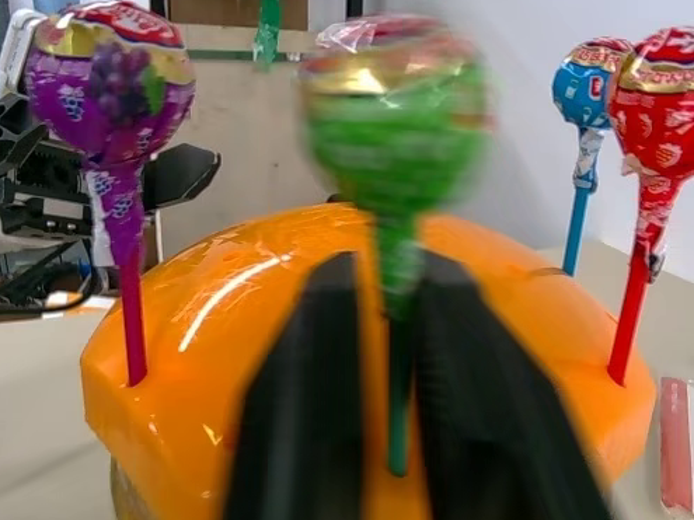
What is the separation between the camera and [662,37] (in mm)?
113

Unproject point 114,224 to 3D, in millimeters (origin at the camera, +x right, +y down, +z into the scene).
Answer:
(-46, -7, 109)

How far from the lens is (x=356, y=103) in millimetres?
76

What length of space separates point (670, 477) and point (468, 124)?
37.9 cm

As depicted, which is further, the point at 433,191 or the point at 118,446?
the point at 118,446

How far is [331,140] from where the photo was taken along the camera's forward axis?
7.9 cm

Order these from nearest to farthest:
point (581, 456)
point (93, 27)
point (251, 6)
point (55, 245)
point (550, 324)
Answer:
point (581, 456) → point (93, 27) → point (550, 324) → point (55, 245) → point (251, 6)

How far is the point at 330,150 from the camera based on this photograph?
8.0 cm

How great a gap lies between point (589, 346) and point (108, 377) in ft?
0.374

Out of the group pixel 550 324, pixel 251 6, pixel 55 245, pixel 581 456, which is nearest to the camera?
pixel 581 456

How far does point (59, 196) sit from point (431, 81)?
24.8cm

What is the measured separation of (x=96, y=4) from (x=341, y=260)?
66 millimetres

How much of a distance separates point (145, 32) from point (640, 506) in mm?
386

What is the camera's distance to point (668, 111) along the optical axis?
0.361 feet

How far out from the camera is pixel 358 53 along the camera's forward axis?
0.082 meters

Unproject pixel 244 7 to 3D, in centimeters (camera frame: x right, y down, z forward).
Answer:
(-17.8, -43.9, 94.1)

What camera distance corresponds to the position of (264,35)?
934 mm

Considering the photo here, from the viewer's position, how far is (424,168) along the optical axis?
0.076 m

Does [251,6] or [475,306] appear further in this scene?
[251,6]

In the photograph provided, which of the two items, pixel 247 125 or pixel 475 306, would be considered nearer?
pixel 475 306

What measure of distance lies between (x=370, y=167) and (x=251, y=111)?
96.1 centimetres

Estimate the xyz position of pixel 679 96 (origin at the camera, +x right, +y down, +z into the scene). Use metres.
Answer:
(0.067, -0.033, 0.108)

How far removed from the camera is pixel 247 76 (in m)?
0.959
